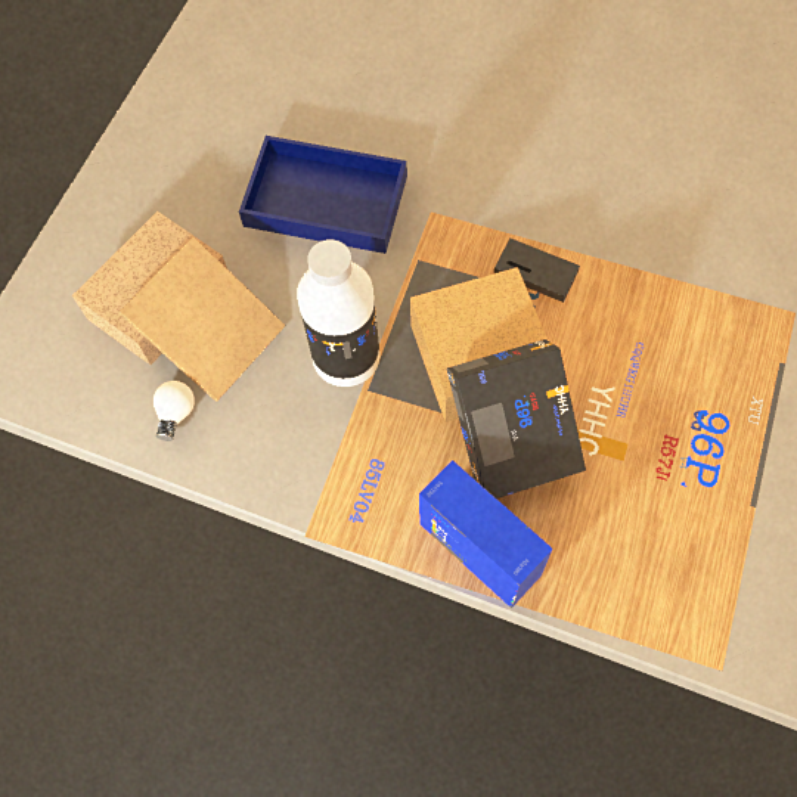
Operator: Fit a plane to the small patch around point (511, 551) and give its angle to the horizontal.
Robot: 0°.
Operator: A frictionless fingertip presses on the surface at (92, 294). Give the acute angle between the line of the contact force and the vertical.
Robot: 0°.
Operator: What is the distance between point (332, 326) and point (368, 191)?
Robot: 21.5 cm.
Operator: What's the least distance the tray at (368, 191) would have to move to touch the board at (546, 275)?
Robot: 9.5 cm.
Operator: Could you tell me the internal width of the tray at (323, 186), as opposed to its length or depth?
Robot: 7.6 cm.
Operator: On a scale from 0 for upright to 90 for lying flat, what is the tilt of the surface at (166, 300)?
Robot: 58°.
